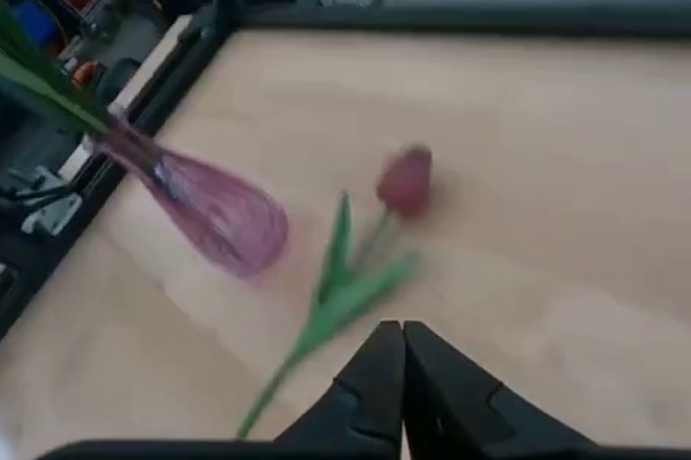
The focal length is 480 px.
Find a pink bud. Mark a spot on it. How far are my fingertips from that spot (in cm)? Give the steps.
Where the fingertips would meet: pixel (404, 337), depth ≈ 10.9 cm
Pink bud: pixel (402, 185), depth ≈ 30.1 cm
Forward = object depth - fingertip depth = 30.1 - 10.9 = 19.2 cm
Right of the fingertips ≈ 1.7 cm
Down from the fingertips ≈ -6.2 cm
Distance = √(forward² + right² + down²) = √(19.2² + 1.7² + (-6.2)²) = 20.2 cm
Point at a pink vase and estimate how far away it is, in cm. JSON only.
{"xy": [228, 216], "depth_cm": 33.4}
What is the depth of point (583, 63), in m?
0.305
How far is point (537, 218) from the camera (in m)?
0.275
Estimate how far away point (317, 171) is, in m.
0.392
